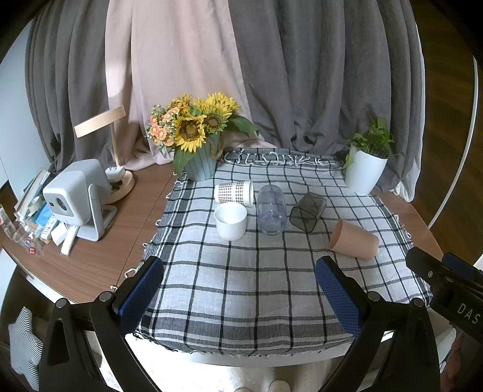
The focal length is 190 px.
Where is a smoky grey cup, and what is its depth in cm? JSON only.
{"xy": [307, 211], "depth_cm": 40.0}
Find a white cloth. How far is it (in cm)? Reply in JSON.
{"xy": [241, 277], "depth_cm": 33.7}
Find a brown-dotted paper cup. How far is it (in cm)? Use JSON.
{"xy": [234, 191], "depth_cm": 46.1}
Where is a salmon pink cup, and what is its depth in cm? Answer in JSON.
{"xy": [353, 238], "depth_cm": 33.0}
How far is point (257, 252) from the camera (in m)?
0.384
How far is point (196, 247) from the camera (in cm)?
39.2
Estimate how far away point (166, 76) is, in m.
0.466
